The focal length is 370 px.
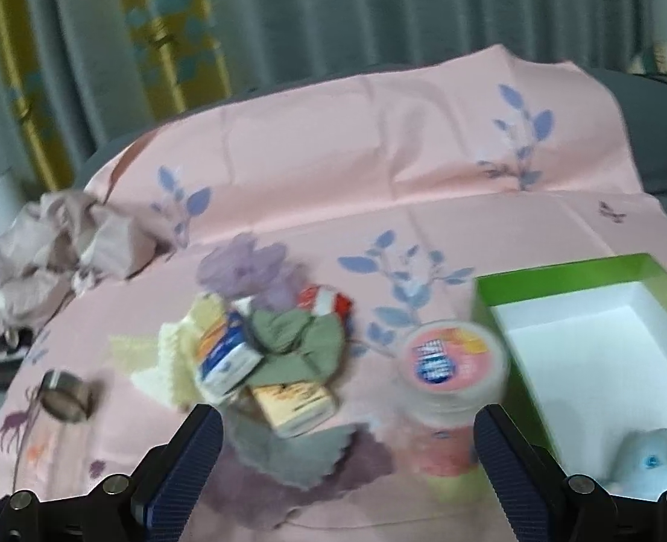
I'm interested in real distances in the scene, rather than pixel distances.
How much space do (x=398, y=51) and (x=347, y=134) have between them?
53.4 centimetres

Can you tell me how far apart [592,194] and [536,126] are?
150 mm

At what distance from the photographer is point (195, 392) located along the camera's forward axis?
0.309 m

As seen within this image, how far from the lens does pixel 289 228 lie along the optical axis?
1.892 ft

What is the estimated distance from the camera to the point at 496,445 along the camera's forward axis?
0.089 meters

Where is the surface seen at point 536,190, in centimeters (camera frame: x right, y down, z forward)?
(33.3, -14.1, 54.4)

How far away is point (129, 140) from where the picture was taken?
61.3cm

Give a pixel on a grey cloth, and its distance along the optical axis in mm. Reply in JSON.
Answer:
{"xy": [287, 450], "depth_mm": 256}

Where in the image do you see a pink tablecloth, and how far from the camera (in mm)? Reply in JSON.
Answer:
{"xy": [414, 185], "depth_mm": 584}

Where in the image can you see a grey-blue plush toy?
(661,468)

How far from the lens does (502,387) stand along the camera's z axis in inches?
6.96

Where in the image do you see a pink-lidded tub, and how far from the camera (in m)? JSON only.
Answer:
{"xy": [453, 372], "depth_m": 0.183}

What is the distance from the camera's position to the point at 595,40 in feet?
2.718

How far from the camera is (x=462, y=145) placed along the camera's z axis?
0.550 m

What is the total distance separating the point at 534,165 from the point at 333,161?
1.083ft

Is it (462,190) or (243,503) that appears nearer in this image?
(243,503)

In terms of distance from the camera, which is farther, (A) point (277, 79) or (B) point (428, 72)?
(A) point (277, 79)

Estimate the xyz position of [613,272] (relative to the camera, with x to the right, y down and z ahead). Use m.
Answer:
(0.266, -0.005, 0.284)

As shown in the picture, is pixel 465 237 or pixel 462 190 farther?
pixel 462 190

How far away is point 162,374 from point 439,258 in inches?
13.16

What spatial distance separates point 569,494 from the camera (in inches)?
2.33

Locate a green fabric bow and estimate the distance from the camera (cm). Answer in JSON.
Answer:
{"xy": [293, 348], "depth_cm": 32.9}
